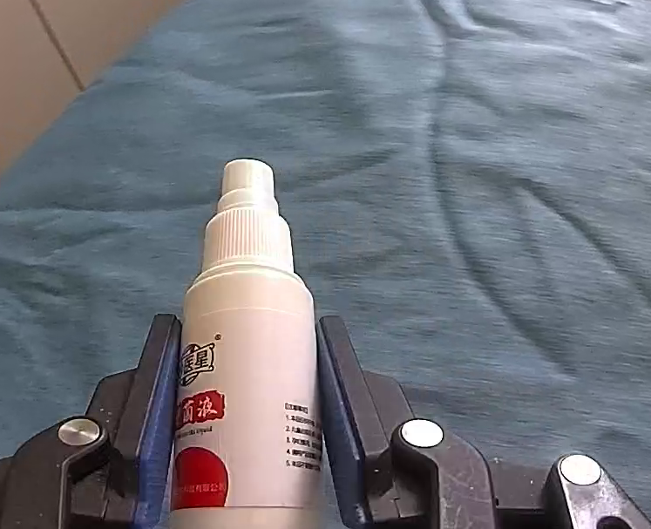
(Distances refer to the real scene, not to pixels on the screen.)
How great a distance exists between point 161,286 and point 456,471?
0.163m

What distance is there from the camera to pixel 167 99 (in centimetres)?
28.1

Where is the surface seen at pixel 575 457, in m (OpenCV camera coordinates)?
(0.042, 0.033, 0.078)

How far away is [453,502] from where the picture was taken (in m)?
0.070

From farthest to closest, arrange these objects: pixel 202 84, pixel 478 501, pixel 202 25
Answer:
pixel 202 25 > pixel 202 84 > pixel 478 501

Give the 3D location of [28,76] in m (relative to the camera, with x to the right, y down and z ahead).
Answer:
(-0.542, -0.339, 0.828)

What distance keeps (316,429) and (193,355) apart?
2.9cm

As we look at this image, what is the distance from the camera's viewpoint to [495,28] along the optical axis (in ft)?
0.912

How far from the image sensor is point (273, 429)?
9.5cm

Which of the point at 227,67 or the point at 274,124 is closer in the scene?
the point at 274,124

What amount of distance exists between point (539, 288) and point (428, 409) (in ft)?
0.201

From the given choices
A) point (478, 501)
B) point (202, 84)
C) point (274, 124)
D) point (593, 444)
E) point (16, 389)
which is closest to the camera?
point (478, 501)

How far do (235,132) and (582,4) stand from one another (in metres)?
0.233

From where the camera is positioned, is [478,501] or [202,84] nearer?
[478,501]

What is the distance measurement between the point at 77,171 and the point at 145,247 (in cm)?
7.5

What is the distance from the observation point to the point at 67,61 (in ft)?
2.928

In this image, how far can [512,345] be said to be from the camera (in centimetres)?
17.8

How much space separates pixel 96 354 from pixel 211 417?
0.405 feet

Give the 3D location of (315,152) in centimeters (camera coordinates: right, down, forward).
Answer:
(-0.4, -5.1, 24.3)

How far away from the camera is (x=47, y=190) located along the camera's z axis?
10.02 inches

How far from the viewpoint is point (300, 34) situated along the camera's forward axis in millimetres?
301

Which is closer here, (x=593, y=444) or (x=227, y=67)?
(x=593, y=444)

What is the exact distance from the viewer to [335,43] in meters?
0.290
